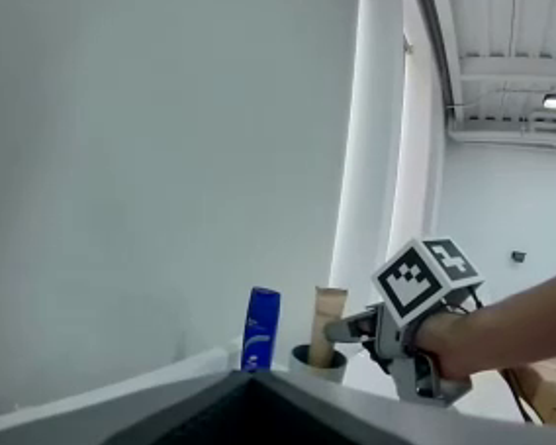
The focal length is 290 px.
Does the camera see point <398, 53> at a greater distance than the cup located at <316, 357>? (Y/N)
Y.

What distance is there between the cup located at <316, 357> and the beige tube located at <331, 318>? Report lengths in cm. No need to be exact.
I'd say 6 cm.

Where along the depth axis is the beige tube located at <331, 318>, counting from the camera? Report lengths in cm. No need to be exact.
Looks like 40 cm.

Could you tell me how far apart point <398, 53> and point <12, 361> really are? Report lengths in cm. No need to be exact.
It comes to 170 cm.

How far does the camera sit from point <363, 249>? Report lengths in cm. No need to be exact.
Point <363, 249> sits about 126 cm away.

